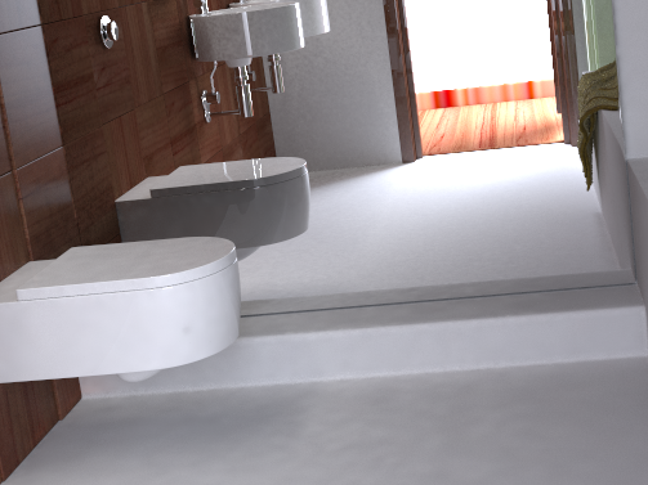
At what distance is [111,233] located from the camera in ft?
10.0

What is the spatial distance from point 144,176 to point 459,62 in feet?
2.86

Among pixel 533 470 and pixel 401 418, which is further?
pixel 401 418

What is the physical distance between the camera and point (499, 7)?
2.74m

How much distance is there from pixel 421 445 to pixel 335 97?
91 centimetres

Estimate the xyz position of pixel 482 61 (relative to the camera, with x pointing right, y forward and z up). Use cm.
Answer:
(39, 279, 45)

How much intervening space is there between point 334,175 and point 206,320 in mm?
636

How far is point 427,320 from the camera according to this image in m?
2.85

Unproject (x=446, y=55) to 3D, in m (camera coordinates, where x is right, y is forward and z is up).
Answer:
(0.30, 2.80, 0.46)

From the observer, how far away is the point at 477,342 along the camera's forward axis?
282 centimetres

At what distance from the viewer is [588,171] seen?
2820 mm

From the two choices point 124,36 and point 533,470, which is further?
point 124,36

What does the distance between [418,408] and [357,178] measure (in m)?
0.62

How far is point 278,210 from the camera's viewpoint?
298 centimetres

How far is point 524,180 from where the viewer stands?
285 cm

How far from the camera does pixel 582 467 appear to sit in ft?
7.44

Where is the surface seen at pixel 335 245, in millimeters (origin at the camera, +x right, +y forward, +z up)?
(31, 2977, -6)

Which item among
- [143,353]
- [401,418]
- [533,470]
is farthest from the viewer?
[401,418]

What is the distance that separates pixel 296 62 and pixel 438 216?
1.75 feet

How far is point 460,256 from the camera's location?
9.62 ft

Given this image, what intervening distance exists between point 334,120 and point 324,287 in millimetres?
446

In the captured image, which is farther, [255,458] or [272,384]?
[272,384]

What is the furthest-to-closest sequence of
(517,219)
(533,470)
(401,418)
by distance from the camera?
(517,219) → (401,418) → (533,470)
